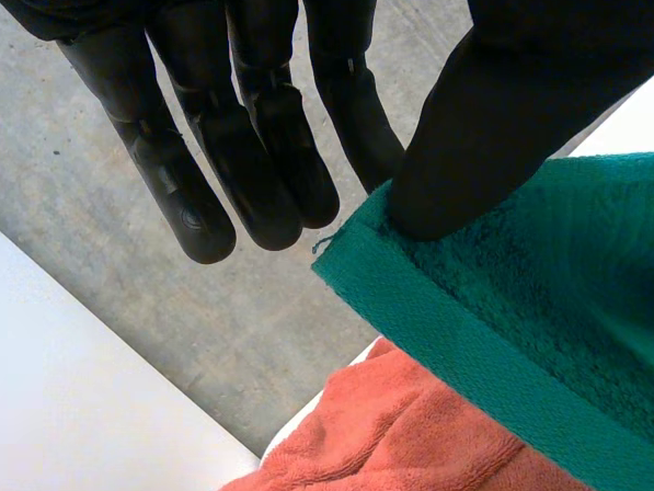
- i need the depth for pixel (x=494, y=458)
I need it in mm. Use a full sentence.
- The range from the camera to pixel (x=494, y=458) is 238 millimetres.
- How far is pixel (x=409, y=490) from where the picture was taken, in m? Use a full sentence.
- In camera coordinates, pixel (x=409, y=490) has a depth of 0.24 metres.
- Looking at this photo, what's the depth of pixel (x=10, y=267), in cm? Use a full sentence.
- Measured from the camera, pixel (x=10, y=267) is 51 centimetres away.
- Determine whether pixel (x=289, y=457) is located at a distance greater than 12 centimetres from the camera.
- yes
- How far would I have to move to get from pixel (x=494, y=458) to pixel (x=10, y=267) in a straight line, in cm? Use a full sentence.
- The real-world distance between pixel (x=494, y=458) and pixel (x=10, y=267) is approximately 56 centimetres.
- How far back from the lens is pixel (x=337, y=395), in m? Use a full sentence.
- Measured from the camera, pixel (x=337, y=395) is 0.40 metres away.
